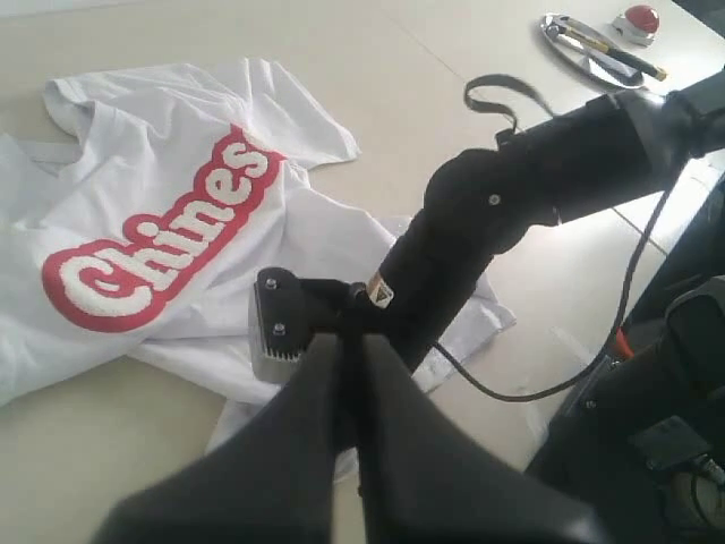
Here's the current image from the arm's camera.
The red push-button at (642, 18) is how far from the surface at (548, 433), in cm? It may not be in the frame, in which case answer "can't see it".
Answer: 130.1
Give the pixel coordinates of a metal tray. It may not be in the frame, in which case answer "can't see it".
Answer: (613, 73)
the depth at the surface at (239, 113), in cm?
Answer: 67.0
